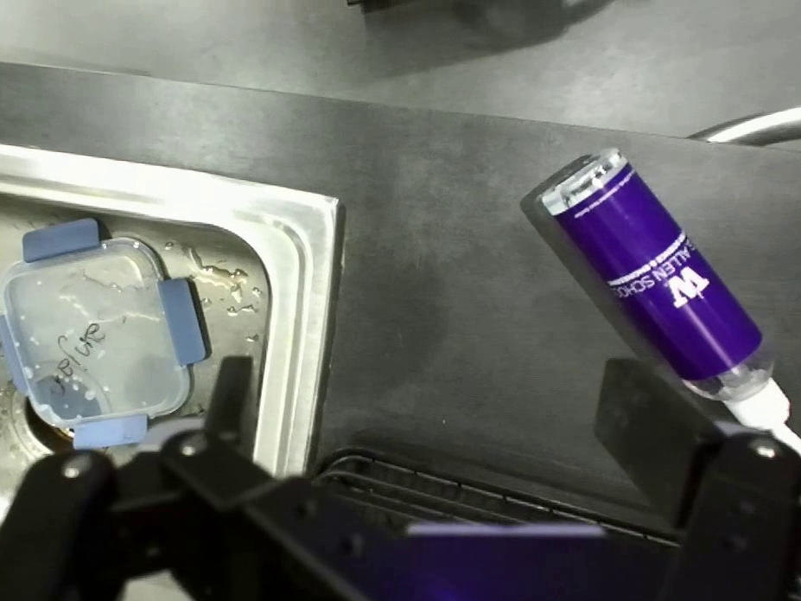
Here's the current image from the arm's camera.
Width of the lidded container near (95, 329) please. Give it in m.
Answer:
Something like 0.204 m.
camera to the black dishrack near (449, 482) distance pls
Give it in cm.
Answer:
Looks like 38.8 cm.
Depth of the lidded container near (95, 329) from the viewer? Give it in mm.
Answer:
595 mm or so.
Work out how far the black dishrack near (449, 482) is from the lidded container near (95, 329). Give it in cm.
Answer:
Best guess: 36.5 cm.
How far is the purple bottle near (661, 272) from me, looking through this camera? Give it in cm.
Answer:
About 34.0 cm.
